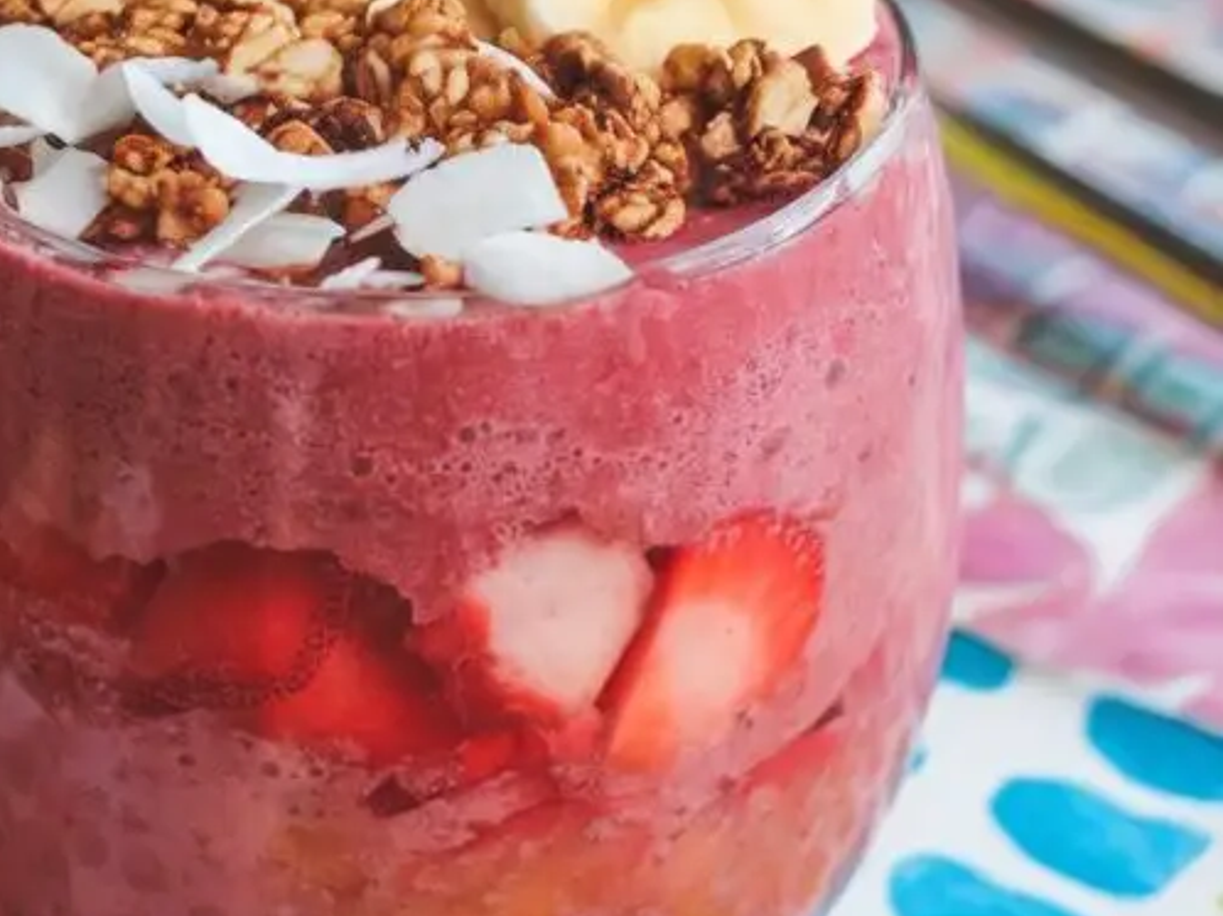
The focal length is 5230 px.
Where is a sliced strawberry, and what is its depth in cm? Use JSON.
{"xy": [715, 639], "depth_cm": 42.8}
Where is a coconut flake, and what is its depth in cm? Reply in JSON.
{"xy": [303, 165], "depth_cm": 42.4}
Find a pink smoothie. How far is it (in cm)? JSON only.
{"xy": [394, 504], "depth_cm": 41.4}
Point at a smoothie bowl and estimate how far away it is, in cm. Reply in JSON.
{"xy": [394, 448], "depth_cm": 41.4}
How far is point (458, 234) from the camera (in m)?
0.417
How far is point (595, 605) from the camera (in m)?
0.422
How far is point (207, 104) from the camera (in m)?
0.431
